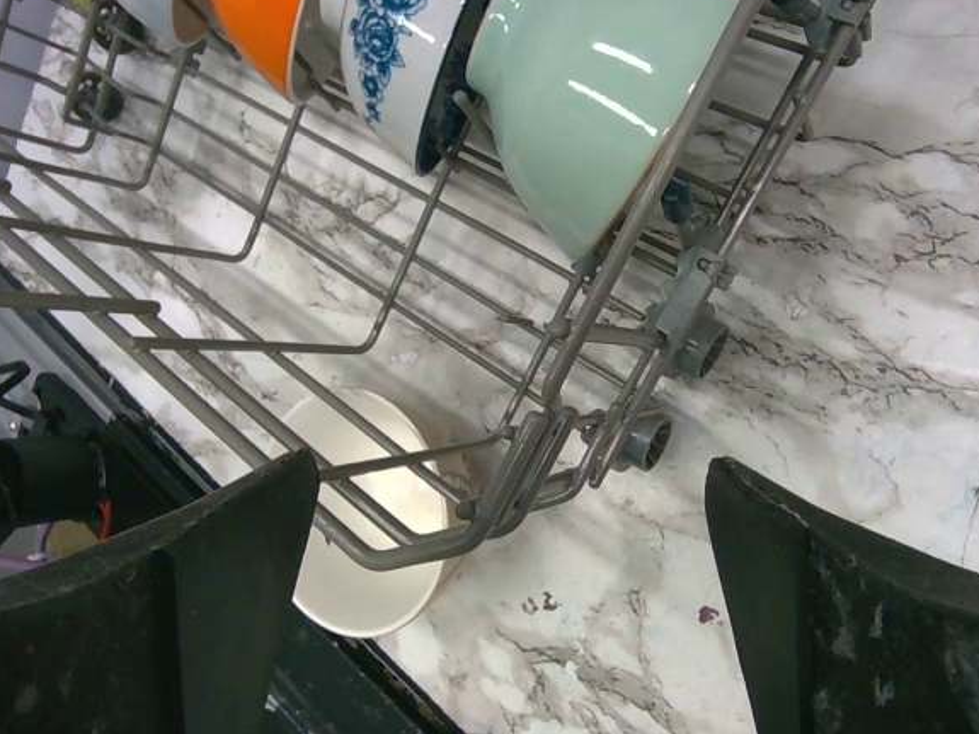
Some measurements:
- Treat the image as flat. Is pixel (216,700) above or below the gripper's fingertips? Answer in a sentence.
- Pixel (216,700) appears below the gripper's fingertips in the image.
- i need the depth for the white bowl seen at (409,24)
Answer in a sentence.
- I'd say 8.4 inches.
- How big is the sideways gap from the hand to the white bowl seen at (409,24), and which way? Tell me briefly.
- 1.3 inches to the left, more or less.
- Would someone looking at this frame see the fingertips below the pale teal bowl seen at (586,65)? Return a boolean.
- True.
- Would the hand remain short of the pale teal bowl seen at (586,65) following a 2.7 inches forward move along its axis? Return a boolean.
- True
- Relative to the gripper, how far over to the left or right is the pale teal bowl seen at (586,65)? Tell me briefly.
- Around 0.8 inches to the right.
